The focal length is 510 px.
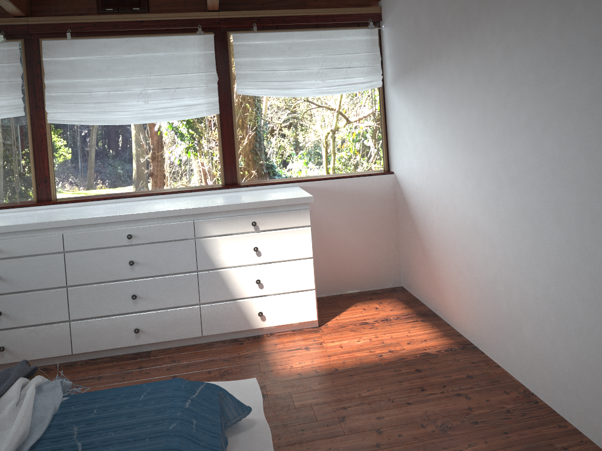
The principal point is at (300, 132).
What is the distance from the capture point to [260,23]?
396 centimetres

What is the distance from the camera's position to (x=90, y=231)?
3.14 metres

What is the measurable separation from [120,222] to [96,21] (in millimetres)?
1531

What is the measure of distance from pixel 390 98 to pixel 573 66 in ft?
6.80

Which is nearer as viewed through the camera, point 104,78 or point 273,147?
point 104,78

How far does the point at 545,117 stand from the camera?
7.30 ft

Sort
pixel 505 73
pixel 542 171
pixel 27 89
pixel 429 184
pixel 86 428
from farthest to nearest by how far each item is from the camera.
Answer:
pixel 27 89 → pixel 429 184 → pixel 505 73 → pixel 542 171 → pixel 86 428

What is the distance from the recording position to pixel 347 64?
4057 millimetres

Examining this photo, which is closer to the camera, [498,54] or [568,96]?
[568,96]

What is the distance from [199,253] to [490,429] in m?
1.86

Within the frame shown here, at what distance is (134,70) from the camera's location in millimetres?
3778

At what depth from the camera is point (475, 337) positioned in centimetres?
299

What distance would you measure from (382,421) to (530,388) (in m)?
0.76

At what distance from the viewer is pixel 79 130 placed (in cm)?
379

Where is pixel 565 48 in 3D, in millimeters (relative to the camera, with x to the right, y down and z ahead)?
(1068, -340, 2073)

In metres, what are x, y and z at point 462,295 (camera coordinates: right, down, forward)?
(0.98, 0.98, 3.10)

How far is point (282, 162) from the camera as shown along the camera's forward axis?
4.06 metres

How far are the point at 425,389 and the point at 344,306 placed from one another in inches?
48.9

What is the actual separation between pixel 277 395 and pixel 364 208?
1.75 metres

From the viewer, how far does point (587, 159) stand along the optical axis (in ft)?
6.54

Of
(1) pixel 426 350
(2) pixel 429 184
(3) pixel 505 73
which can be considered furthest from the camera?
(2) pixel 429 184

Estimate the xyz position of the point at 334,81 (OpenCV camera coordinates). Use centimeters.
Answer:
(26, -40, 401)

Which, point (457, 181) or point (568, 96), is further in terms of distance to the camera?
point (457, 181)
